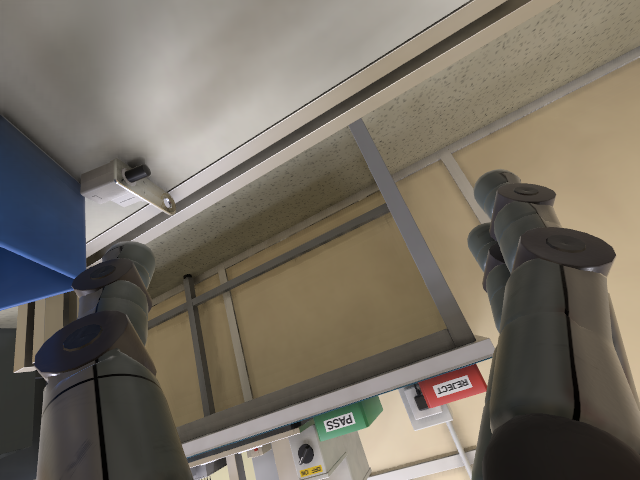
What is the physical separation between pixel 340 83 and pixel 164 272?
1.81m

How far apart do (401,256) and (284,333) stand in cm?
71.0

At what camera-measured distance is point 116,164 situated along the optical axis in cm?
14.7

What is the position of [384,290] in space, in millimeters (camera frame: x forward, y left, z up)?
(1441, -303, -237)

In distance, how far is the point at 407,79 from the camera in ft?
0.54

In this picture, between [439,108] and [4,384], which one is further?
[4,384]

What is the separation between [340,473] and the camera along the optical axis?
2.706 ft

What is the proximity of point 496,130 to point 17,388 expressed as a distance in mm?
2760

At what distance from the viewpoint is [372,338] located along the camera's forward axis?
4.611 ft

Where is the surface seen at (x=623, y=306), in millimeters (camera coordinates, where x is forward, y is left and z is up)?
(1100, -1089, -239)

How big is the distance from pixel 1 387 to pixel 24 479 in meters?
0.75

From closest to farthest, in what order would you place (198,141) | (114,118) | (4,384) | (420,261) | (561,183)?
(114,118) → (198,141) → (420,261) → (561,183) → (4,384)

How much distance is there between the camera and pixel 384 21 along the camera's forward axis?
0.433ft

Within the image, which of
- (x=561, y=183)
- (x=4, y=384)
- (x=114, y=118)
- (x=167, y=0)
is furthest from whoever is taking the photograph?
(x=4, y=384)

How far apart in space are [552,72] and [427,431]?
1.55 metres

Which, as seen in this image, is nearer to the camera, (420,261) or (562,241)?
(562,241)

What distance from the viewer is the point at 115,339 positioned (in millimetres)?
74

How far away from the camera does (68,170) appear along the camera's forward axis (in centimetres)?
14.7

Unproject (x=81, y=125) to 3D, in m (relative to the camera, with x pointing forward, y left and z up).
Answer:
(0.130, 0.101, 0.048)

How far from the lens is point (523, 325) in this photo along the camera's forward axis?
5.4 cm

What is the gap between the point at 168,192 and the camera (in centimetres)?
18.3

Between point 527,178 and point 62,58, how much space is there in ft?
5.20

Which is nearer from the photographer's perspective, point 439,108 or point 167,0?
point 167,0
